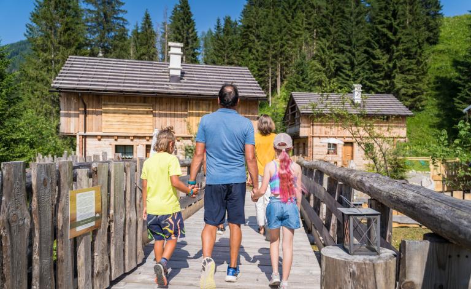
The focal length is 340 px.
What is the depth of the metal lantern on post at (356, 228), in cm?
232.2
